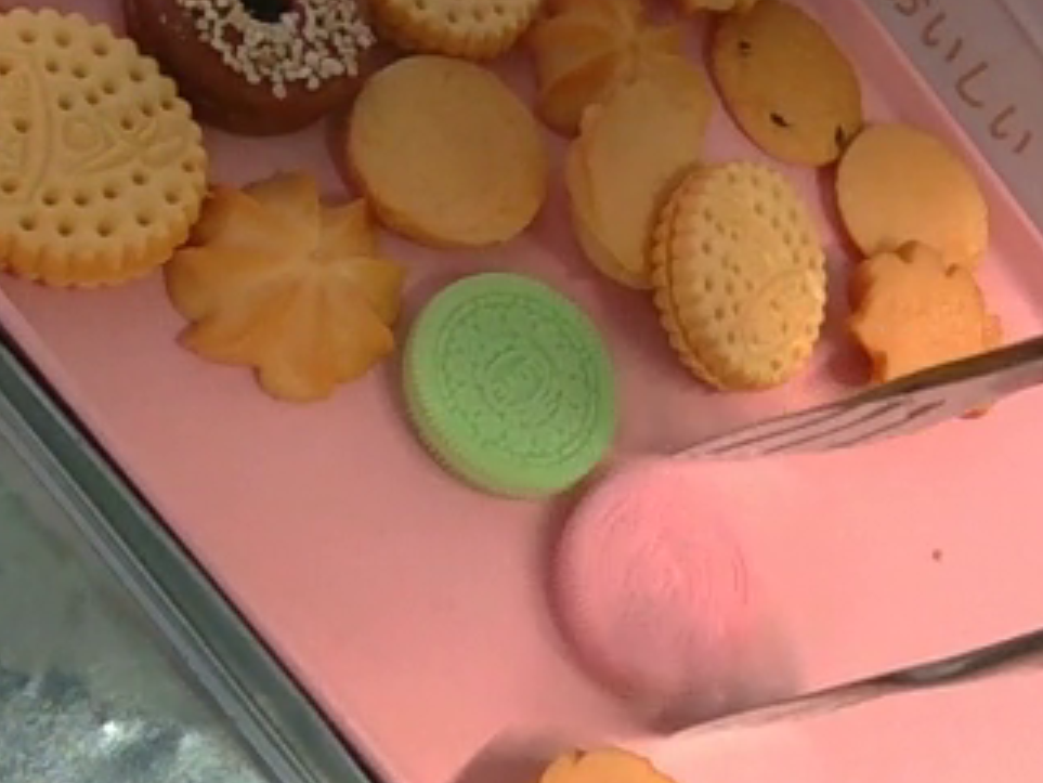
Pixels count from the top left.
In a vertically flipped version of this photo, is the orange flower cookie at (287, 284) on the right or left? Left.
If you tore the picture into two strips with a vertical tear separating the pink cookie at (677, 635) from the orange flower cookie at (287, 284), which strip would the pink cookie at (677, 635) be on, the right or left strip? Right.
